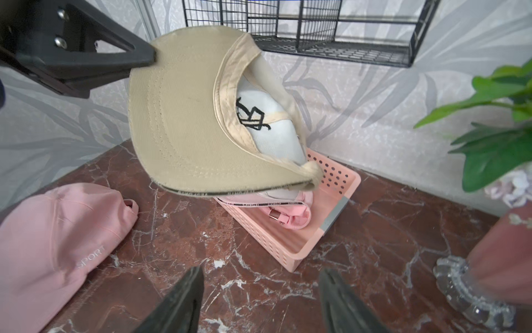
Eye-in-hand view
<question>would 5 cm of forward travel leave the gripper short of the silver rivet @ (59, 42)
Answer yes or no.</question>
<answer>Yes.</answer>
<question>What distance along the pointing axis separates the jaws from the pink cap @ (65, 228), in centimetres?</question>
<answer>Around 16.5 cm.</answer>
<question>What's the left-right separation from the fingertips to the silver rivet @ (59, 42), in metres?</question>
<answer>0.160 m left.</answer>
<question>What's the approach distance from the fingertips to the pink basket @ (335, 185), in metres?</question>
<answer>Around 0.292 m.</answer>
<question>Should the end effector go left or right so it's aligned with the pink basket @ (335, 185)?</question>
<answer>Right.</answer>
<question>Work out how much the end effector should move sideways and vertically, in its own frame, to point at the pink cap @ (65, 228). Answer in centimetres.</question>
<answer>31.8 cm left; 12.9 cm down.</answer>
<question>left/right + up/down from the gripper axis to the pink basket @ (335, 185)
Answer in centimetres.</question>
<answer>16.4 cm right; 12.9 cm down.</answer>
